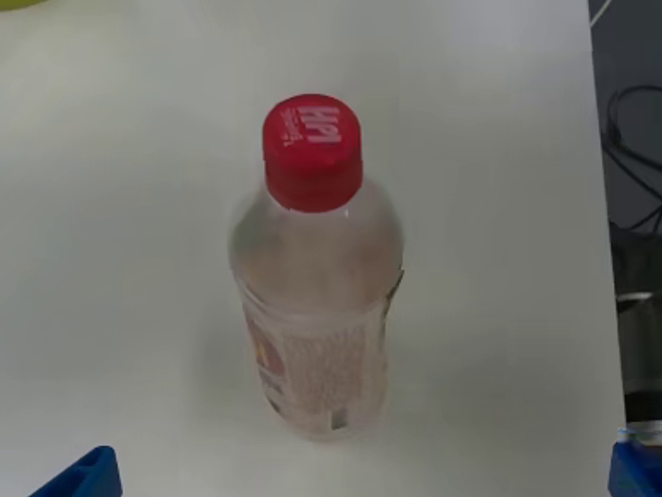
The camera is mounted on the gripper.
Between the plastic bottle and the red cap, the greater distance from the camera belongs to the plastic bottle.
The red cap is roughly 1.1 in across.
The plastic bottle at (319, 267) and the red cap at (307, 154) are 1.8 in apart.
